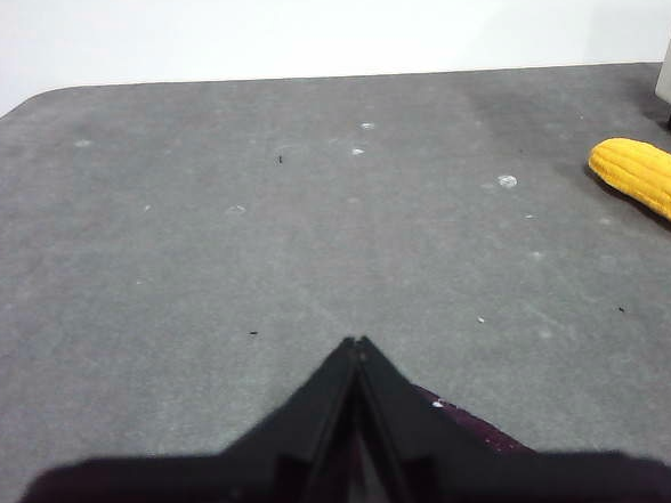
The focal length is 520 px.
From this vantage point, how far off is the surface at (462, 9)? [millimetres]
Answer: About 688mm.
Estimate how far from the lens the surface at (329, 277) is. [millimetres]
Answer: About 345mm.
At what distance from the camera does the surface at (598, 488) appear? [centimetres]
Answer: About 5.1cm.
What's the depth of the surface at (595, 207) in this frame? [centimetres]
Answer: About 40.2cm.
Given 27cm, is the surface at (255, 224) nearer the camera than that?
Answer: Nope.
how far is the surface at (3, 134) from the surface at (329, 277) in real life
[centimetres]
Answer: About 46.2cm.
